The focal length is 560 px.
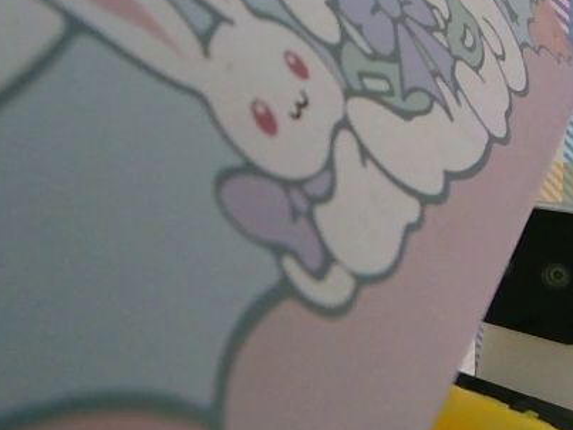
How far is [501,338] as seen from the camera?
186mm

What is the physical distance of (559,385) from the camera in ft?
0.576

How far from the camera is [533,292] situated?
17.6 cm

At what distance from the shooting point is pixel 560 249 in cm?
17.1

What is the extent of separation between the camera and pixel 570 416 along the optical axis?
164mm

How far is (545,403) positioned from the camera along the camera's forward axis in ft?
0.574

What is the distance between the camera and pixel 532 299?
17.6 centimetres

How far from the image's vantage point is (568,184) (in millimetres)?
576
